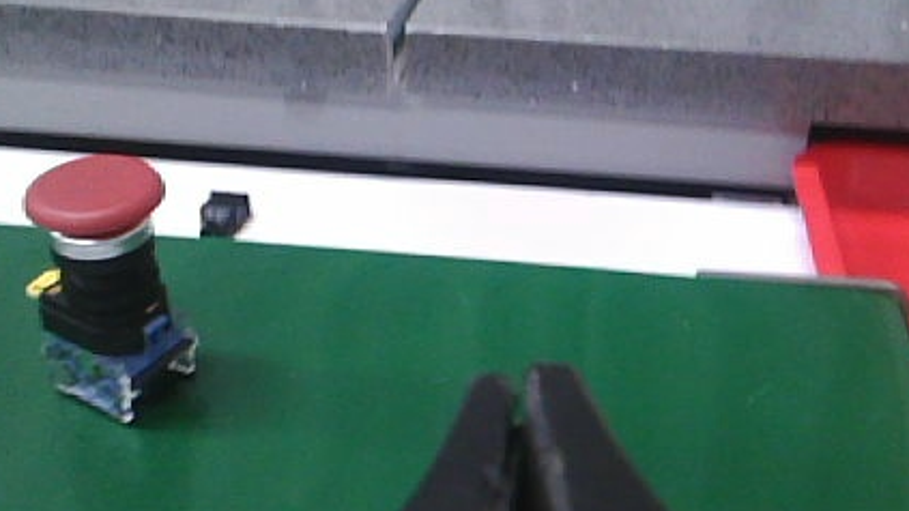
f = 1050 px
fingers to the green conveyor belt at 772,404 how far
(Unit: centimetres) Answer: 23.9
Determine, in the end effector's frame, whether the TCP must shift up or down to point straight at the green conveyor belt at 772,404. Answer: down
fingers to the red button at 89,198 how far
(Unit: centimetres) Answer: 21.9
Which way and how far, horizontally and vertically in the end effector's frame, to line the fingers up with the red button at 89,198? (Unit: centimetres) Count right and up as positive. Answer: -12.1, -4.2
